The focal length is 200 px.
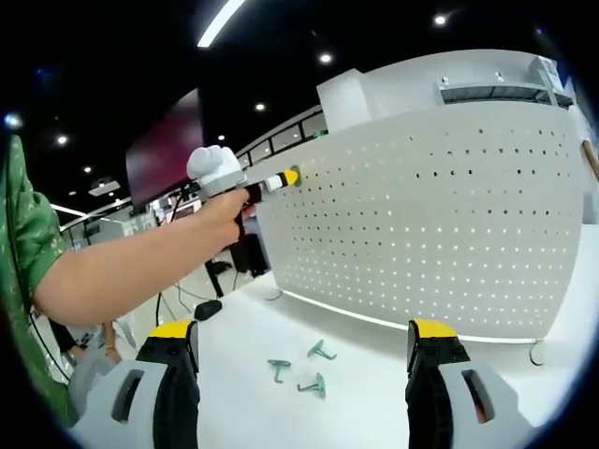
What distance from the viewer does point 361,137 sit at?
267 millimetres

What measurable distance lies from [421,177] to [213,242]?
0.954 ft

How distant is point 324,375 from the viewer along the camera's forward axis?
0.265 metres

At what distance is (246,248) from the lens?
101.29 inches

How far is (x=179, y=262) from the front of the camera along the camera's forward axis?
202mm

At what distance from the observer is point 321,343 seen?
33.0 centimetres

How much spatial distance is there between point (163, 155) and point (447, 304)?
3.221 ft

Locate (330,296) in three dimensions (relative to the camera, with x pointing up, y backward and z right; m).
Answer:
(-0.151, -0.436, 0.064)

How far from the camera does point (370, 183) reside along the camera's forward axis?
286 mm

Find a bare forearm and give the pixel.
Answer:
[122, 271]

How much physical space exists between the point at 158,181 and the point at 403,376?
3.224 feet

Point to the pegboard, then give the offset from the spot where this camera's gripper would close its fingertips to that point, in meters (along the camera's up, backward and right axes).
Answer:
(440, 216), offset (0.076, -0.096, 0.177)

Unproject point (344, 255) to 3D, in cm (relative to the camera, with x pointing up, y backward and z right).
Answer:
(-4.6, -36.9, 8.0)

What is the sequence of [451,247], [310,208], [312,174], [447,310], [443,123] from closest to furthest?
[443,123] → [451,247] → [447,310] → [312,174] → [310,208]

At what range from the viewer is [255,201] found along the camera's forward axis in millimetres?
298

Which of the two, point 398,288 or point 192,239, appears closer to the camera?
point 192,239

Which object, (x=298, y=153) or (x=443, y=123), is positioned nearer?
(x=443, y=123)

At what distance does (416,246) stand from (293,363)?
0.961ft

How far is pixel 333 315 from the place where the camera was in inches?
16.60

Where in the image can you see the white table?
[234,374]
